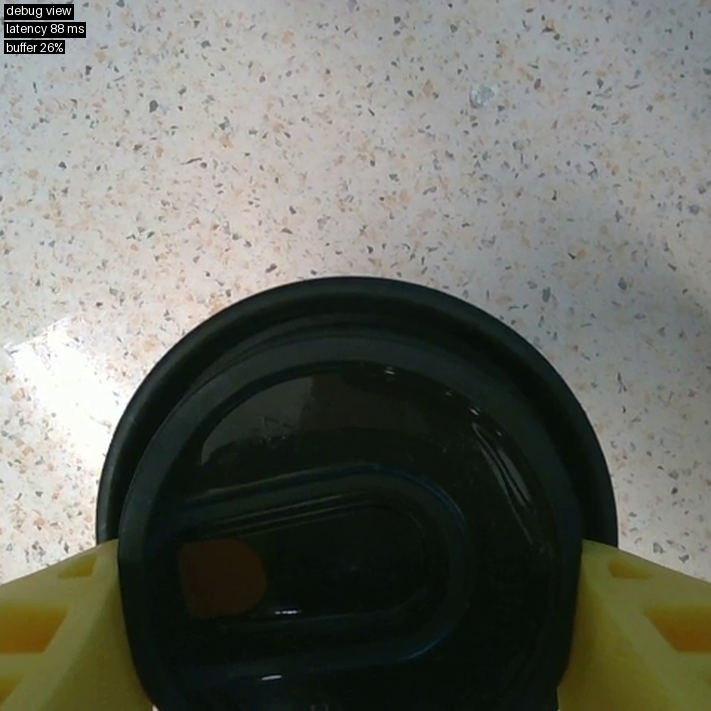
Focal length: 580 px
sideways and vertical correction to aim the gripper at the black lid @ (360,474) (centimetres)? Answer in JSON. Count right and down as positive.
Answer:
{"right_cm": 0.1, "down_cm": -2.0}
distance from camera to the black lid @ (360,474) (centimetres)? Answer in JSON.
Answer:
{"value_cm": 8.4}
